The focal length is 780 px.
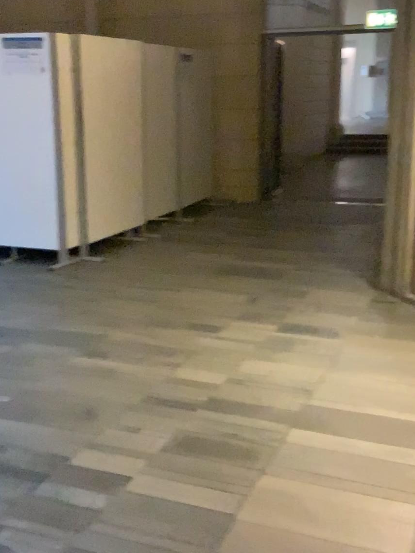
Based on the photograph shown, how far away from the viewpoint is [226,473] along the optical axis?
3068 millimetres

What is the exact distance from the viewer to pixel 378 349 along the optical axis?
4496mm

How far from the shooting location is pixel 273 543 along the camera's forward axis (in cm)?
261

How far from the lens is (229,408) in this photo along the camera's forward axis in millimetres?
3683

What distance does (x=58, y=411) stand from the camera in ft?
11.8

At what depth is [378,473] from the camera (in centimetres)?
308

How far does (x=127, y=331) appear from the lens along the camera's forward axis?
4.76 m

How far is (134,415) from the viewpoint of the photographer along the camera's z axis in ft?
11.8
